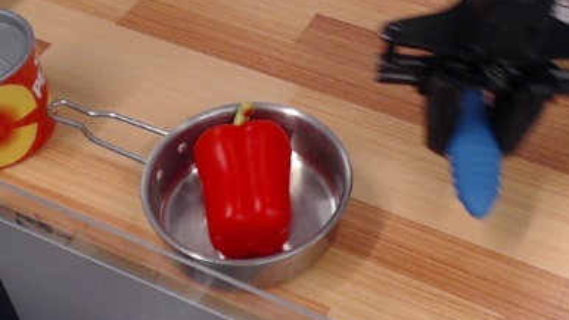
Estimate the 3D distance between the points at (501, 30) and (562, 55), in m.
0.032
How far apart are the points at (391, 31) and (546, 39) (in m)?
0.068
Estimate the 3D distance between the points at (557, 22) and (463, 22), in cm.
4.3
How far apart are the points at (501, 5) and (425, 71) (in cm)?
5.3
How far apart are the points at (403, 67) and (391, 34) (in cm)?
2.0
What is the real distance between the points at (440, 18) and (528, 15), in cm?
4.2
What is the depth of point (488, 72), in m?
0.400
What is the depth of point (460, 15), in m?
0.396
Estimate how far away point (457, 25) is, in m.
0.391
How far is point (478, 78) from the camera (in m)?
0.403
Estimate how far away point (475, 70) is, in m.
0.399
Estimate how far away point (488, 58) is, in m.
0.383
